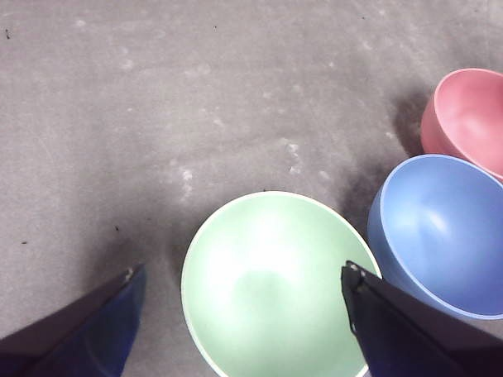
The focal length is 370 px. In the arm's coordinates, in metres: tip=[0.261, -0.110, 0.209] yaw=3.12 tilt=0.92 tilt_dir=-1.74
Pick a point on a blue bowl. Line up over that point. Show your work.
Blue bowl: at (435, 223)
Going straight down, the gripper lands at: (198, 361)
Offset right in the image ≈ 0.235 m
Offset up in the image ≈ 0.136 m
Image right, in the arm's axes = (cos(yaw), sin(yaw)) = (cos(3.12), sin(3.12)) = (-1.000, 0.022)
Image up, in the arm's axes = (-sin(yaw), cos(yaw)) = (-0.022, -1.000)
Move = offset right × image right + offset up × image up = 0.235 × (-1.000, 0.022) + 0.136 × (-0.022, -1.000) = (-0.238, -0.131) m
Target = tip + move = (0.261, -0.110) + (-0.238, -0.131) = (0.023, -0.241) m
Length of the move = √((-0.238)² + (-0.131)²) = 0.272 m
Lined up before the move (within 0.02 m)? 0.272 ≥ 0.02, so no
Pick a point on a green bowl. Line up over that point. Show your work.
Green bowl: at (265, 309)
Going straight down, the gripper lands at: (198, 361)
Offset right in the image ≈ -0.002 m
Offset up in the image ≈ -0.020 m (measured parallel to the ground, though from here the point appears above the landing spot)
Image right, in the arm's axes = (cos(yaw), sin(yaw)) = (cos(3.12), sin(3.12)) = (-1.000, 0.022)
Image up, in the arm's axes = (-sin(yaw), cos(yaw)) = (-0.022, -1.000)
Move = offset right × image right + offset up × image up = -0.002 × (-1.000, 0.022) + (-0.020) × (-0.022, -1.000) = (0.002, 0.020) m
Target = tip + move = (0.261, -0.110) + (0.002, 0.020) = (0.263, -0.090) m
Length of the move = √(0.002² + 0.020²) = 0.02010 m
Lined up before the move (within 0.02 m)? 0.02010 ≥ 0.02, so no
